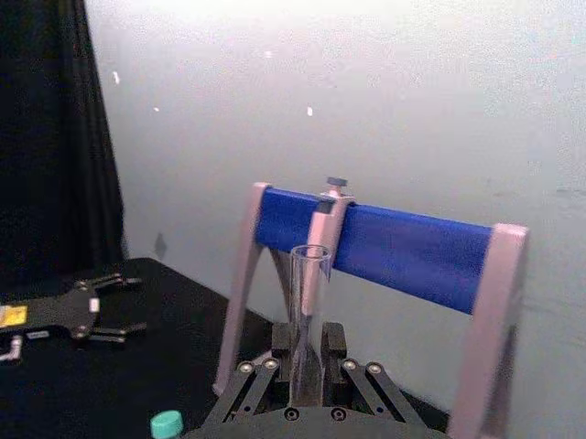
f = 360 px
Looking at this photo, would you say point (183, 42) is nearer to the camera than point (46, 39)? Return a boolean.
Answer:
true
Checking: how far is point (289, 159) from my camera right now (mm)?
Answer:
approximately 544 millimetres
I'd like the distance from the camera to point (552, 262). Measure in mm.
Answer:
approximately 338 millimetres
Range to point (353, 153) (mm)?
Answer:
approximately 464 millimetres
From the viewpoint of this shot, is point (79, 396) under 200 millimetres away? Return a boolean.
Answer:
false
Depth to point (156, 299), please. Measure in mm.
Answer:
approximately 720 millimetres
